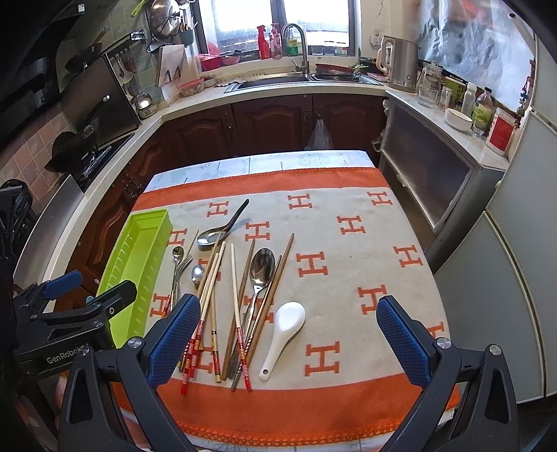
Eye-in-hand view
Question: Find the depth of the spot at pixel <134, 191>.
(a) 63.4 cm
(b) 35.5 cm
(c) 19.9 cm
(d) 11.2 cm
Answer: a

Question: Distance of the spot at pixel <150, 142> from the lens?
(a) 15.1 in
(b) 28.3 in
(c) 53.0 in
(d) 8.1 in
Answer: b

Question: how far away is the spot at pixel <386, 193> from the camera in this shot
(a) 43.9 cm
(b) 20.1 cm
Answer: a

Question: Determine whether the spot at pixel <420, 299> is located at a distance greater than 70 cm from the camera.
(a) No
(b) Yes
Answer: a

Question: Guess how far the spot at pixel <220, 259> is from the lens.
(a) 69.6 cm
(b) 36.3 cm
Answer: b

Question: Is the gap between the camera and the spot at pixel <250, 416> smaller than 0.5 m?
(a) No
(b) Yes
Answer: b

